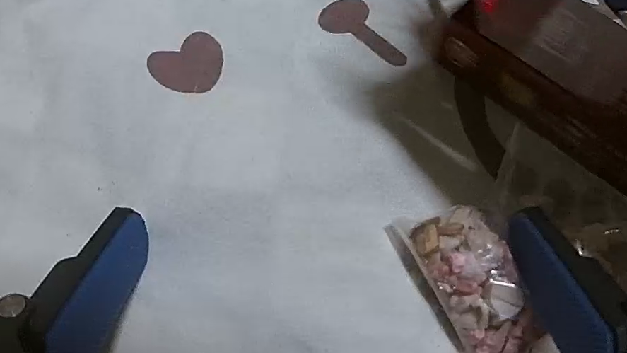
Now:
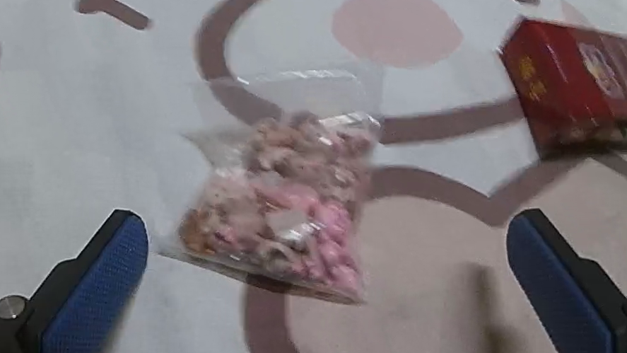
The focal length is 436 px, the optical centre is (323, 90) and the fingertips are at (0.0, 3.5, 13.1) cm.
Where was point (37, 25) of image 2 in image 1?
[271, 37]
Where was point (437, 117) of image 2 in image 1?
out of view
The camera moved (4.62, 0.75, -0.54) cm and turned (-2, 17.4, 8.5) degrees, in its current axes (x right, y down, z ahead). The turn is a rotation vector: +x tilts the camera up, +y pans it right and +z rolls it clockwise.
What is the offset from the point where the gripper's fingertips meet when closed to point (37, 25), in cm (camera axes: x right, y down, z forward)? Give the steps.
In image 1: (271, 37)
Lens distortion: too large to triangulate
Depth: about 13.8 cm
Right of the camera: about -10.8 cm
Down from the camera: about -2.5 cm
Offset = (right, down, depth) - fingertips = (-10.8, -2.5, 13.8) - (0.0, 3.5, 13.1) = (-10.8, -6.0, 0.7) cm
Between the fingers? no
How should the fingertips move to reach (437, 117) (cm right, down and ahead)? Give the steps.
In image 1: out of view, so can't triangulate
Depth: about 15.6 cm
Right of the camera = (x - centre x) * depth / focal length = (437 - 323) * 15.6 / 436 = 4.1 cm
Down from the camera = (y - centre y) * depth / focal length = (117 - 90) * 15.6 / 436 = 1.0 cm
Offset = (right, down, depth) - fingertips = (4.1, 1.0, 15.6) - (0.0, 3.5, 13.1) = (4.1, -2.5, 2.5) cm
Between the fingers? no
